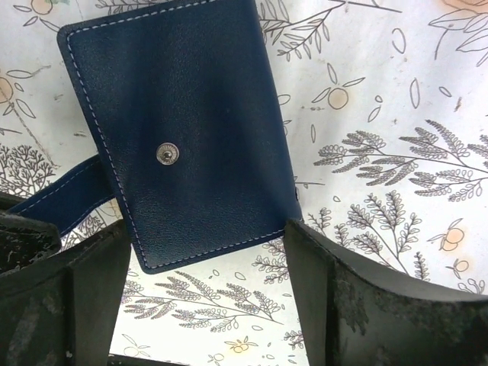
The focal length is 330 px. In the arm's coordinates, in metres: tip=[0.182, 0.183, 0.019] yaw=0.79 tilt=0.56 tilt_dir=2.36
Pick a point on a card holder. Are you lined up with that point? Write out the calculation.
Card holder: at (166, 61)
Where the gripper would land: (207, 227)
Offset right in the image ≈ -0.014 m
Offset up in the image ≈ 0.069 m
Image right, in the arm's axes = (cos(yaw), sin(yaw)) = (cos(0.79), sin(0.79)) = (0.704, 0.710)
Image up, in the arm's axes = (-sin(yaw), cos(yaw)) = (-0.710, 0.704)
Move = offset right × image right + offset up × image up = -0.014 × (0.704, 0.710) + 0.069 × (-0.710, 0.704) = (-0.059, 0.039) m
New position = tip + move = (0.182, 0.183) + (-0.059, 0.039) = (0.123, 0.222) m
Length of the move = √((-0.059)² + 0.039²) = 0.071 m
Lined up (within 0.02 m)? 0.071 ≥ 0.02, so no
